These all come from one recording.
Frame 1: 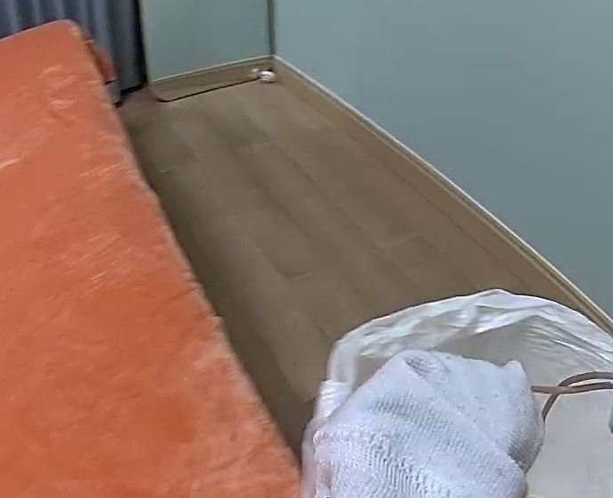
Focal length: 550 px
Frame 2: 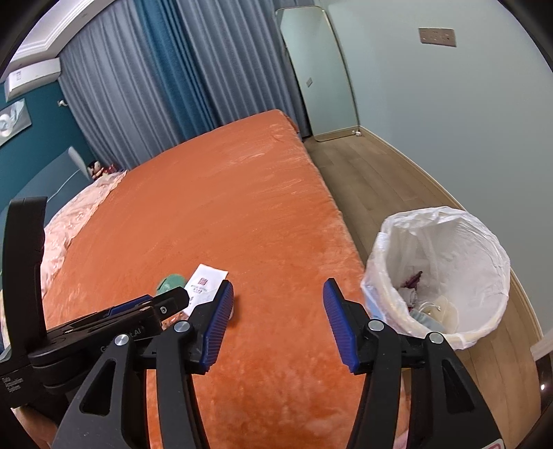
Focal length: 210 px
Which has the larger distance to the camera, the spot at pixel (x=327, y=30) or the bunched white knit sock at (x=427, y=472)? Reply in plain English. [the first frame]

I'd go with the spot at pixel (x=327, y=30).

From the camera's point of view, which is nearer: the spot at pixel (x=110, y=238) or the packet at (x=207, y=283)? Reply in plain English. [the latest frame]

Should be the packet at (x=207, y=283).

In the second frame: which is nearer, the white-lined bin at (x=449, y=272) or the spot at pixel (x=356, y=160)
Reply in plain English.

The white-lined bin at (x=449, y=272) is closer to the camera.

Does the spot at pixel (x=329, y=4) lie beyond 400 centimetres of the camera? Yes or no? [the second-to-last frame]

no

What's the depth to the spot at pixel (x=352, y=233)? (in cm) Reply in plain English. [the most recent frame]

Around 102.0 centimetres.

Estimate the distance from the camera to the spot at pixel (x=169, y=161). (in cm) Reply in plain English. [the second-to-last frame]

Maybe 162.9 centimetres.

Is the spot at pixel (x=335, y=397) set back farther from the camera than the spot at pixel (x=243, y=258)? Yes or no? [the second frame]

no

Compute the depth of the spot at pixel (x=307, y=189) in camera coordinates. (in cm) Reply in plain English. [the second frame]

Estimated at 52.5 centimetres.

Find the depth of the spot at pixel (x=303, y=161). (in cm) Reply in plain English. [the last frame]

I'd say 65.7 centimetres.

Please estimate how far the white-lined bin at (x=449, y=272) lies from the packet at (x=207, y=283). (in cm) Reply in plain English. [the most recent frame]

The distance is about 50.3 centimetres.

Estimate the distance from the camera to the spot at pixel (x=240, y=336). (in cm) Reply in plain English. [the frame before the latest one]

108.3 centimetres or so.

